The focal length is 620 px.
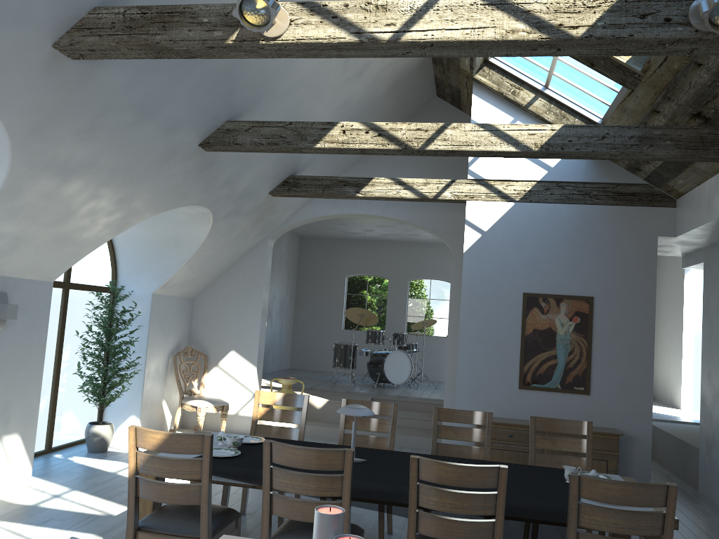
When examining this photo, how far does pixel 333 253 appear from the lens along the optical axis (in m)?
13.9

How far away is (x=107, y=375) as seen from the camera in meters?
6.99

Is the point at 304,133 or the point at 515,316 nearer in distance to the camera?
the point at 304,133

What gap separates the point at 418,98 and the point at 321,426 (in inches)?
182

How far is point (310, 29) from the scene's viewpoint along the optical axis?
10.9ft

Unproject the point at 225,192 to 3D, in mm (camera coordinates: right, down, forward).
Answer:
(-1439, -827, 6699)

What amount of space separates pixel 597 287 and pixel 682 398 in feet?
18.3

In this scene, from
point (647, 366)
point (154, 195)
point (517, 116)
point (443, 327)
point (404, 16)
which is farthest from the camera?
point (443, 327)

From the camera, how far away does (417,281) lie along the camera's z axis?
13.6m

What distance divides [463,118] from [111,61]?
539cm

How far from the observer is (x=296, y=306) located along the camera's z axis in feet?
45.6

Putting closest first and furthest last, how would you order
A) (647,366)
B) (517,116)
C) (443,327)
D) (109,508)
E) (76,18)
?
(76,18) → (109,508) → (647,366) → (517,116) → (443,327)

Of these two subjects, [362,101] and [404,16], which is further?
[362,101]

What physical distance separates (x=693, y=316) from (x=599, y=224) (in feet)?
18.0

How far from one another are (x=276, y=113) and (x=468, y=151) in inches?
77.9

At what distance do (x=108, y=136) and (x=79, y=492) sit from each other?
3070 millimetres

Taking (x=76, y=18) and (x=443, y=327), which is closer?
(x=76, y=18)

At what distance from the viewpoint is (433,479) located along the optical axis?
2986mm

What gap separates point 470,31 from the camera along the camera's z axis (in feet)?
10.4

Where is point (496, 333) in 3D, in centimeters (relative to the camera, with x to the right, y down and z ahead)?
(150, 70, 685)

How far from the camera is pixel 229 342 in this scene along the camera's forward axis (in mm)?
8699

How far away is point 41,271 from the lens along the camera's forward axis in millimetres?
5565

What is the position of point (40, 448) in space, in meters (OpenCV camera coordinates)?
(-3.38, 1.89, 6.60)
